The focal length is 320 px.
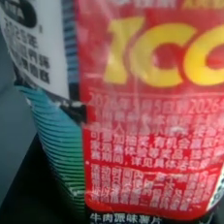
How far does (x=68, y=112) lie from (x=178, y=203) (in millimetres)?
30

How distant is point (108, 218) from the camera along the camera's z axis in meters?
0.069

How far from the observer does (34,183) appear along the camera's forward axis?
7.8 centimetres

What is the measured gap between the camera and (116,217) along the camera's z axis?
0.069 meters

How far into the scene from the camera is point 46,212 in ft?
0.237

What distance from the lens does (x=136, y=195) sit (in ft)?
0.211

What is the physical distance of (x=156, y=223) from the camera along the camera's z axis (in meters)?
0.069

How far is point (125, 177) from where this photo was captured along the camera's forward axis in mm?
62

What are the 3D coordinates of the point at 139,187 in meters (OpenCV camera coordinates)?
(0.005, 0.015, 0.063)

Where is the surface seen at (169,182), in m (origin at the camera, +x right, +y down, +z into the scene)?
(0.011, 0.013, 0.062)

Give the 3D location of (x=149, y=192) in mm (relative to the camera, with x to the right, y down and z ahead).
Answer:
(7, 16, 64)

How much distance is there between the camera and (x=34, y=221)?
0.070m

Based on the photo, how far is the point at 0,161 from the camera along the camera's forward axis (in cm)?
29.8
